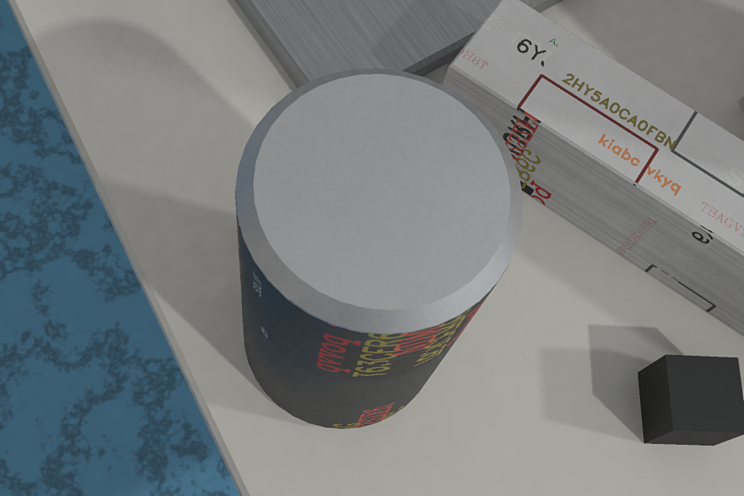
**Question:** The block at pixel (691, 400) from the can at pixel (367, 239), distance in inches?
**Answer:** 6.0 in

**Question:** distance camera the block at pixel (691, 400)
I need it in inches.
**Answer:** 12.0 in

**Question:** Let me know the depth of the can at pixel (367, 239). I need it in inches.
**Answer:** 8.1 in

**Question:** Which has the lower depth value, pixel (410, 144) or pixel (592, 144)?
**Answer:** pixel (410, 144)

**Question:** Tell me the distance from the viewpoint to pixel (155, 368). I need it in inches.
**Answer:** 37.6 in

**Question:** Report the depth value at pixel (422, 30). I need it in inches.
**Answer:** 14.1 in

